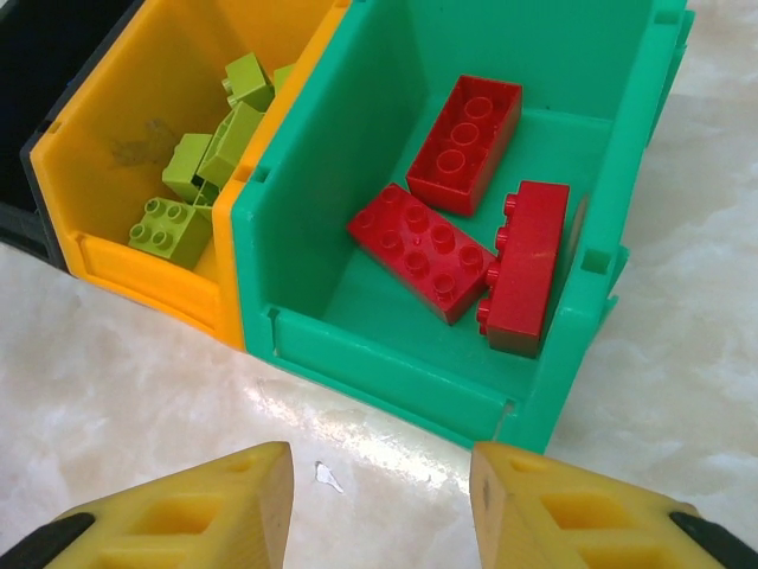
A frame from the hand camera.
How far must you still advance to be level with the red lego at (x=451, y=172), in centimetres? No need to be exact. The red lego at (x=451, y=172): 14 centimetres.
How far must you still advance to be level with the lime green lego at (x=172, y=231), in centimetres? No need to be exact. The lime green lego at (x=172, y=231): 17 centimetres.
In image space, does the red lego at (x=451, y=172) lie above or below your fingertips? In the picture, the red lego at (x=451, y=172) is above the fingertips.
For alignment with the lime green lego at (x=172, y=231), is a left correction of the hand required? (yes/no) yes
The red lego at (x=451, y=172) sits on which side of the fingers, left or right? Right for the red lego at (x=451, y=172).
